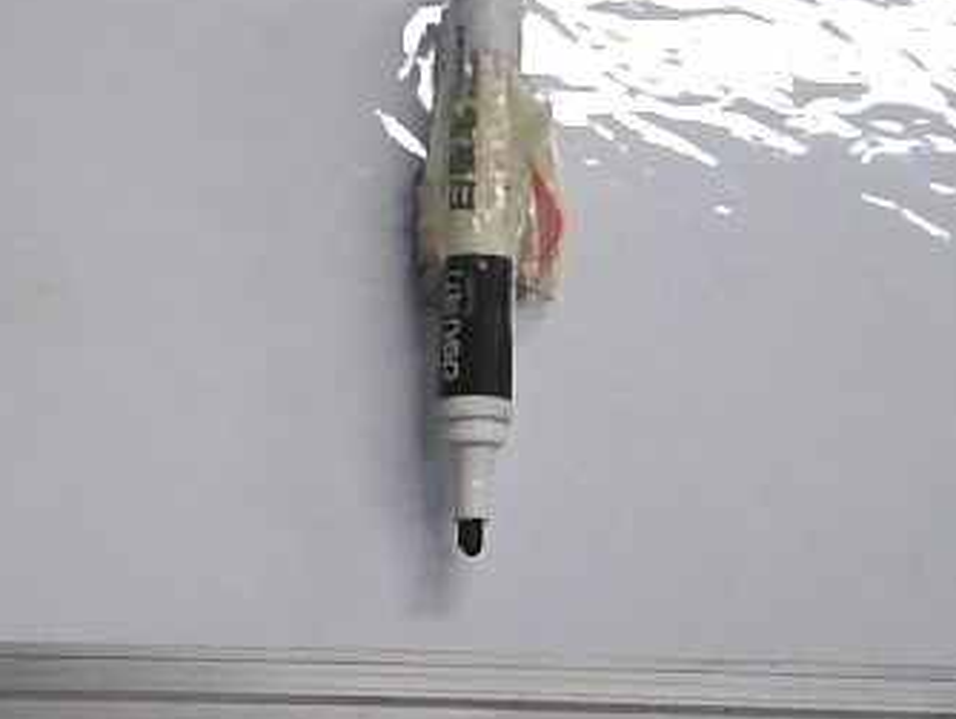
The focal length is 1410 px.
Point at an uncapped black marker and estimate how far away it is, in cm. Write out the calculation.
Pixel: (476, 196)
Edges: (417, 212), (566, 218)
Apparent size = sqrt((566 - 417)^2 + (218 - 212)^2) = 149 px
Actual size: about 3.2 cm
Depth = focal length * actual size / apparent size = 1410 * 3.2 / 149 = 30.3 cm
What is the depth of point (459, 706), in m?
0.283
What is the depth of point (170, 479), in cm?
29.1
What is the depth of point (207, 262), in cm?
30.2
